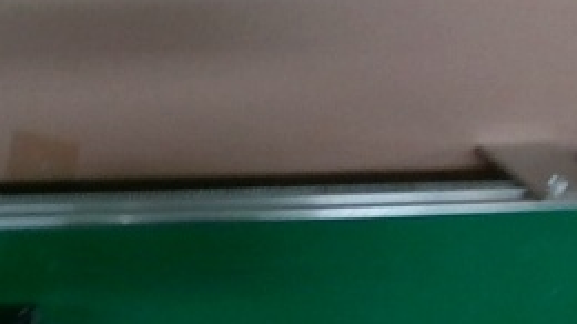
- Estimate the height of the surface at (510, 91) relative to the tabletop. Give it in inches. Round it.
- 0 inches
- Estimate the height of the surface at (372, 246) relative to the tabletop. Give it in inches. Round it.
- 3 inches
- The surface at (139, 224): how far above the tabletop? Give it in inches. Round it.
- 3 inches
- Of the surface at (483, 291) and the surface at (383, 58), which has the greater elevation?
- the surface at (483, 291)
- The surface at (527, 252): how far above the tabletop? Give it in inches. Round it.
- 3 inches
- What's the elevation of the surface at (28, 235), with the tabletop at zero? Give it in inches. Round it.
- 3 inches
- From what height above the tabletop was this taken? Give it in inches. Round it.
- 14 inches
